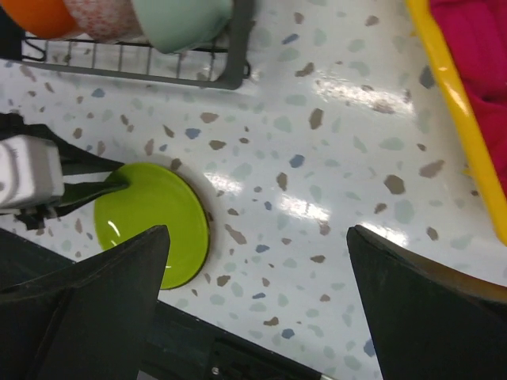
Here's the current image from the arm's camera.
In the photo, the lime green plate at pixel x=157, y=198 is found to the left of the gripper.
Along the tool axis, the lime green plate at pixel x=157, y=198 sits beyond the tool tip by 15.3 cm.
